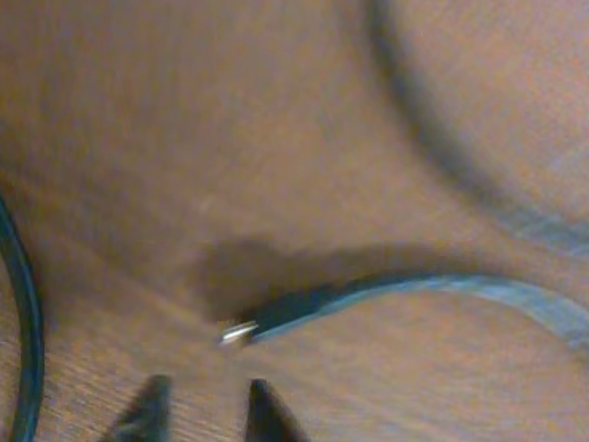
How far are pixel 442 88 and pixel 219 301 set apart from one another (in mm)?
87

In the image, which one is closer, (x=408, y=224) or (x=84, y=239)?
(x=84, y=239)

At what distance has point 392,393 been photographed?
0.133 m

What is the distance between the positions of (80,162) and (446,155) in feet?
0.323

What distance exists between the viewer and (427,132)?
149 millimetres

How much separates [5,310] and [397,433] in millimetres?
100

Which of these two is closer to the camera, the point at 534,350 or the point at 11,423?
the point at 11,423

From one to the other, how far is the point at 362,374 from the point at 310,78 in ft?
0.259

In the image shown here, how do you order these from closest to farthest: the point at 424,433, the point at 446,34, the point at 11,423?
1. the point at 11,423
2. the point at 424,433
3. the point at 446,34

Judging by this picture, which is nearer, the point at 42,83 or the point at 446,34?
the point at 42,83

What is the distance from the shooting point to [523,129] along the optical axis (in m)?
0.157

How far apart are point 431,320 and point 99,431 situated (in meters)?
0.087

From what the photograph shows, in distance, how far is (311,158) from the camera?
139mm

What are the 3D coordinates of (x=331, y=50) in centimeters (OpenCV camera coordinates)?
(1.0, -4.8, 14.6)

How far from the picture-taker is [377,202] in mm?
141

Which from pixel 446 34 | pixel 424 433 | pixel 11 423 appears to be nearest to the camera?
pixel 11 423

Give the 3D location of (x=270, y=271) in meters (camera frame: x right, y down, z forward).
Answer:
(-0.006, 0.013, 0.131)

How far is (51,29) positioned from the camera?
0.129m

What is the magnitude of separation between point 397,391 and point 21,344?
9.3 cm

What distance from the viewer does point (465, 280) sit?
0.470ft

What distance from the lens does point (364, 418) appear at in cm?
13.0

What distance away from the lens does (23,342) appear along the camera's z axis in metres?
0.113

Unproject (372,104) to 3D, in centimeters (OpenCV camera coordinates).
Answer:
(2.1, -3.2, 14.6)
